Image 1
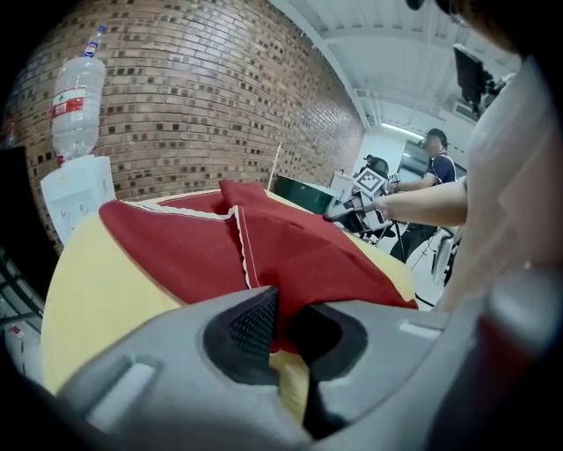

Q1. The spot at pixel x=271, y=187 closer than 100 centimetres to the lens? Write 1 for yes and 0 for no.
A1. 0

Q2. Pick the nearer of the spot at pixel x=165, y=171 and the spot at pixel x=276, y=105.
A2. the spot at pixel x=165, y=171

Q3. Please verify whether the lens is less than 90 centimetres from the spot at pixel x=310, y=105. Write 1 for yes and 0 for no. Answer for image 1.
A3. 0

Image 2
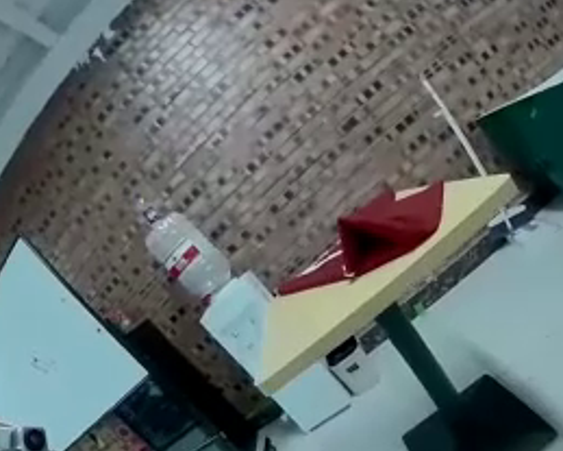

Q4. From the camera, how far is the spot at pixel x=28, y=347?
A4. 126 centimetres

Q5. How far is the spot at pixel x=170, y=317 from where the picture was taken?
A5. 187 centimetres

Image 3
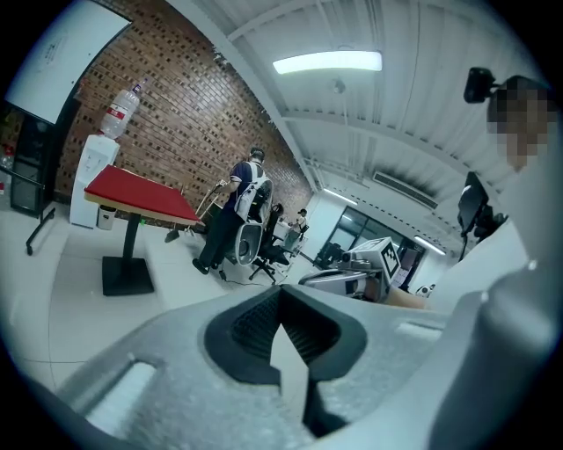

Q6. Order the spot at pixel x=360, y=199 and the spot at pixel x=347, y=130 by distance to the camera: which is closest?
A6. the spot at pixel x=347, y=130

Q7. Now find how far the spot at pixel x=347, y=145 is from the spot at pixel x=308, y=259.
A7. 378 centimetres

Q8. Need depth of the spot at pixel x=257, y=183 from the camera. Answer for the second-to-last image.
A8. 187 centimetres

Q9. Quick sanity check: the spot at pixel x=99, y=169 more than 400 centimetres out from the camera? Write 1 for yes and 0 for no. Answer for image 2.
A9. 0

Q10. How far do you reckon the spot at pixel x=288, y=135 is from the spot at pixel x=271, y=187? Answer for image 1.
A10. 67 centimetres

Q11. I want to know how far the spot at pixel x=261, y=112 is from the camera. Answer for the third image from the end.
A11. 104 centimetres

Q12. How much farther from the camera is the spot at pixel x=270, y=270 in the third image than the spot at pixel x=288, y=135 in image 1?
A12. 89 centimetres

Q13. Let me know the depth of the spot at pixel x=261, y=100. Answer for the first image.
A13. 96 centimetres

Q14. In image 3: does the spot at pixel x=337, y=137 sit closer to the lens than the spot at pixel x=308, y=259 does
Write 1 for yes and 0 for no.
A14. 1

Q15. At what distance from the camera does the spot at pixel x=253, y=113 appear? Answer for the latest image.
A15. 183 centimetres

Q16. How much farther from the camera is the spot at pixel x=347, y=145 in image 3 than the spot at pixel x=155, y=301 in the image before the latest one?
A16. 53 centimetres

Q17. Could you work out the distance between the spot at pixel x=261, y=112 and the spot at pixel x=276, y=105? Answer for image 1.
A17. 22 centimetres

